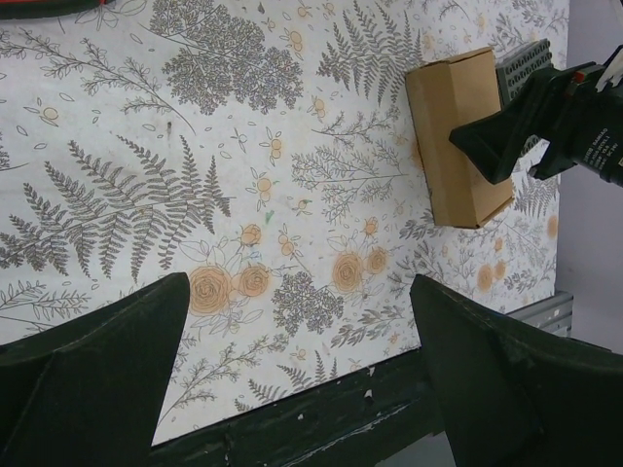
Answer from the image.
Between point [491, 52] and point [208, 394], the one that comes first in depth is point [208, 394].
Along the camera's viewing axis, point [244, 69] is 30.6 centimeters out.
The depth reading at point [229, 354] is 31.9 centimeters.
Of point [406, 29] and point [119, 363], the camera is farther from point [406, 29].
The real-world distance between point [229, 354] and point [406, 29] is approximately 37.6 centimeters.
